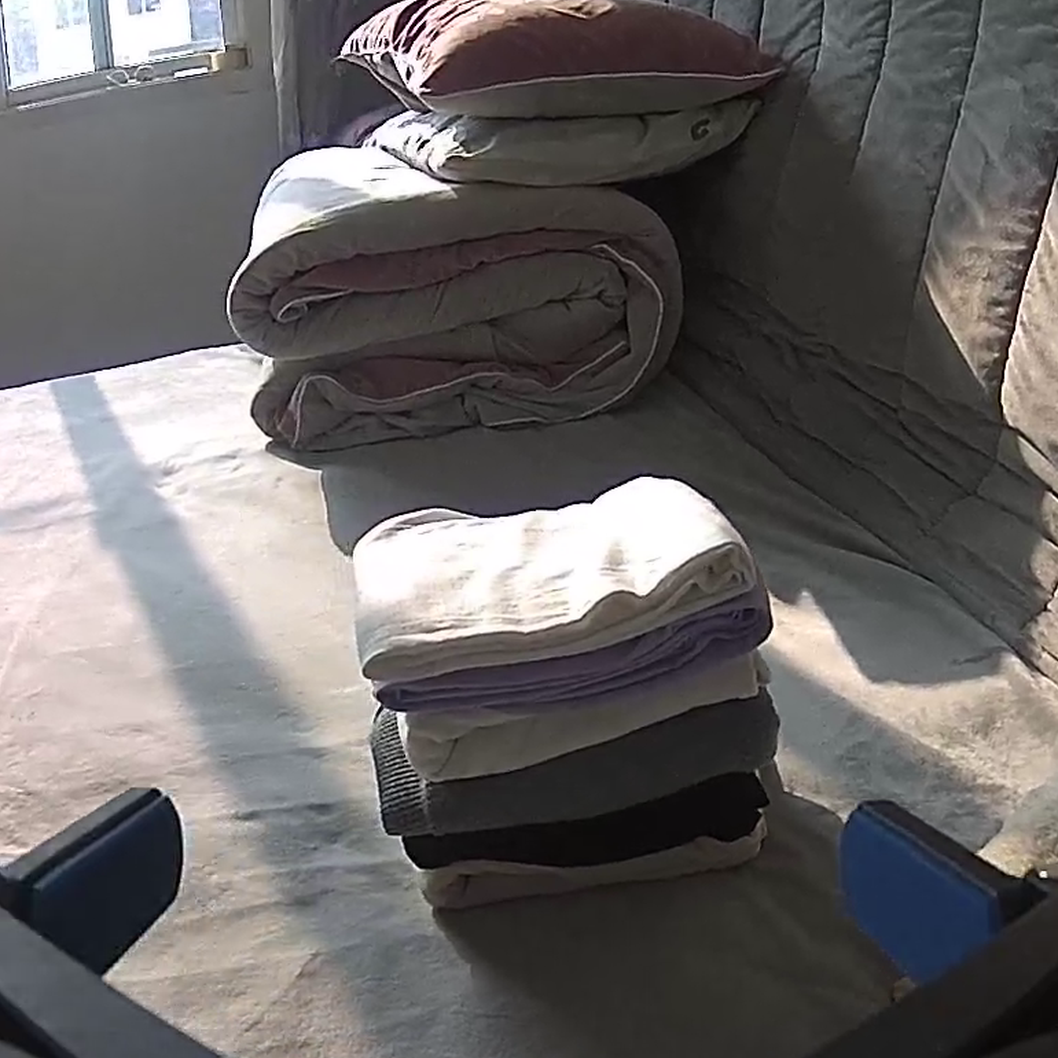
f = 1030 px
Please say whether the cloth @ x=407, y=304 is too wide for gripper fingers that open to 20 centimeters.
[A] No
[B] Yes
B
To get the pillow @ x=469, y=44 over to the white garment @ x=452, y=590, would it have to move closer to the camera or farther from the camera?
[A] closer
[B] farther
A
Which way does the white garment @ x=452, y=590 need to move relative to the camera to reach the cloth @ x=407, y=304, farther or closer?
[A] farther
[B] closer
A
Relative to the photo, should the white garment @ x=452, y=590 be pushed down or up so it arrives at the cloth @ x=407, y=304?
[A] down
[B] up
B
